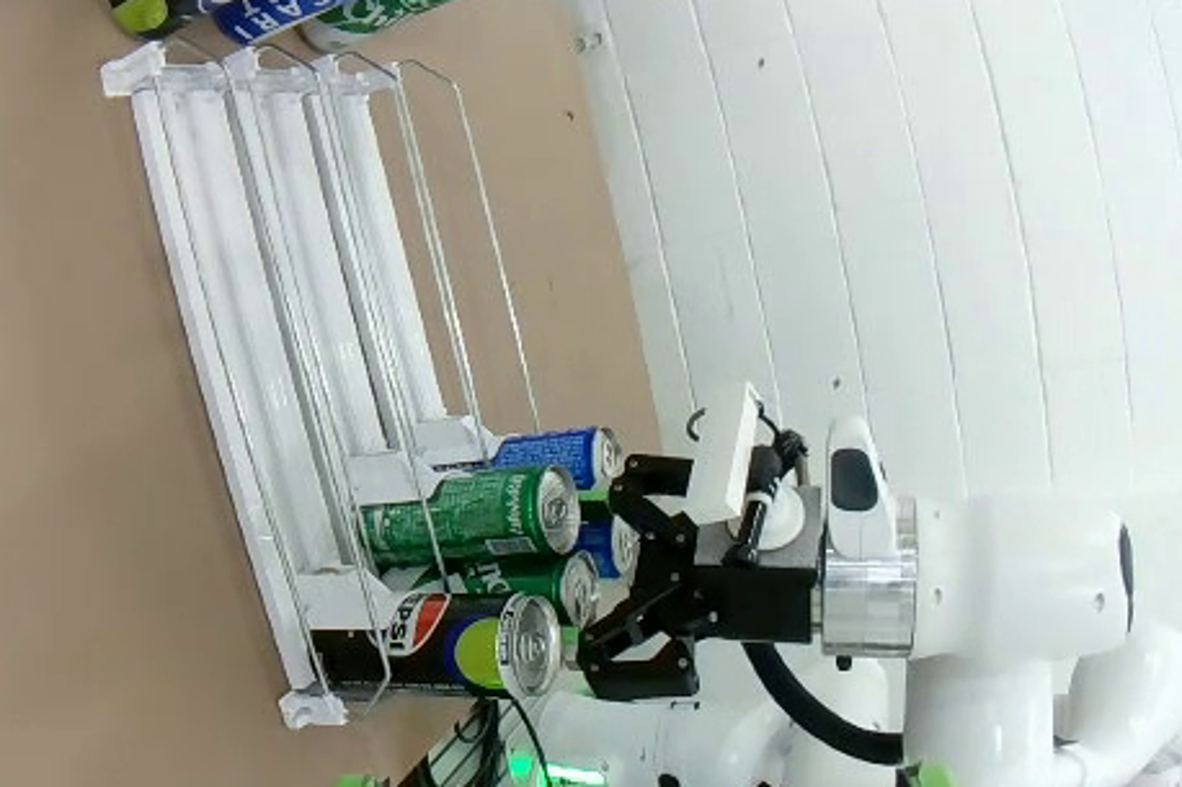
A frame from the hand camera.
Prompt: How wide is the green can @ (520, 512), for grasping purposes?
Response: 4.6 cm

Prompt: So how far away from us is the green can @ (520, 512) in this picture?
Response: 50.8 cm

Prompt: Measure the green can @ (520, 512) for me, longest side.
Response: 12.9 cm

